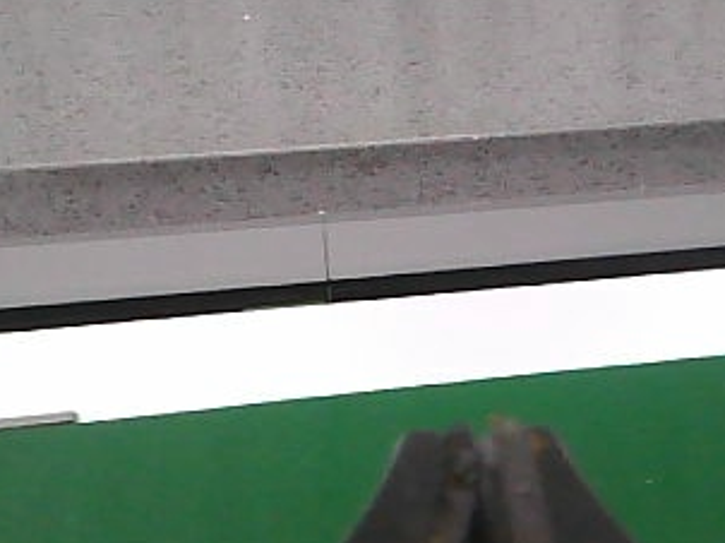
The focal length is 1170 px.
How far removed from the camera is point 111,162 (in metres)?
0.584

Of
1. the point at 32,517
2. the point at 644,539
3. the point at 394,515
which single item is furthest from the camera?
the point at 32,517

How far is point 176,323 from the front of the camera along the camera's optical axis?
63.0 centimetres

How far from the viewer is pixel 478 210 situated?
614 mm

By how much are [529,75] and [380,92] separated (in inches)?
3.29

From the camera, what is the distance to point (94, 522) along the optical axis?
41.5 centimetres

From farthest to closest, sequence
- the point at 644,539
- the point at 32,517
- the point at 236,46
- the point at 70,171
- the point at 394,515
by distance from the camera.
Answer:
the point at 236,46 → the point at 70,171 → the point at 32,517 → the point at 644,539 → the point at 394,515

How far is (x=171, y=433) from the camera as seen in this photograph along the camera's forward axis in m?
0.452

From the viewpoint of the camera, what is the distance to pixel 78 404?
578mm

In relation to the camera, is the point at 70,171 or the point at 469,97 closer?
the point at 70,171

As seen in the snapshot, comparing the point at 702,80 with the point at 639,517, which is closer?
the point at 639,517

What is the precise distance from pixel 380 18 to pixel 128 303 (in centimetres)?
23.7

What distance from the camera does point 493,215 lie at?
61.9 cm

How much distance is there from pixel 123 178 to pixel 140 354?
0.294 feet

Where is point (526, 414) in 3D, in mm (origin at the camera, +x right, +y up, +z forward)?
(62, -54, 444)

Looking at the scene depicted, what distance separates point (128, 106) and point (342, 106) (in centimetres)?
11.3

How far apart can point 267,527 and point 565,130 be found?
0.274 m

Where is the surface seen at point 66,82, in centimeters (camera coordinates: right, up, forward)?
(-16.2, 10.4, 66.7)

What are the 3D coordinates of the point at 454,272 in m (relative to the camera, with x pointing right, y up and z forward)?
(0.051, -0.001, 0.643)

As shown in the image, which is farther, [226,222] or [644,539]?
[226,222]

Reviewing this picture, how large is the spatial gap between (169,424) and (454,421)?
108mm

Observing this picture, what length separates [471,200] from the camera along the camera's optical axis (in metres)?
0.607

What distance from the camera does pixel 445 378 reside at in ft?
1.891
